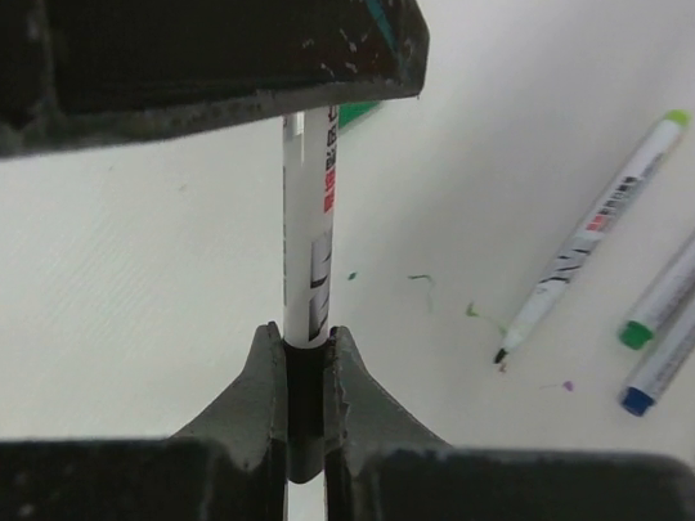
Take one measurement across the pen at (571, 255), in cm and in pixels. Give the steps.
Real span ≈ 13.6 cm
Edge pixels: (494, 358), (682, 111)
Span in the image = sqrt((682 - 494)^2 + (358 - 111)^2) = 310 px
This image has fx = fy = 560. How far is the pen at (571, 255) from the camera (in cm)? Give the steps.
Distance from the camera = focal length * real span / span in the image = 560 * 13.6 / 310 = 24.6 cm
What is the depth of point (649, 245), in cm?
23.0
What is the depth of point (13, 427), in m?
0.258
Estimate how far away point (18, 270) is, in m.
0.280
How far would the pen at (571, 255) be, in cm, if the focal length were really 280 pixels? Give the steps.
Distance from the camera = focal length * real span / span in the image = 280 * 13.6 / 310 = 12.3 cm
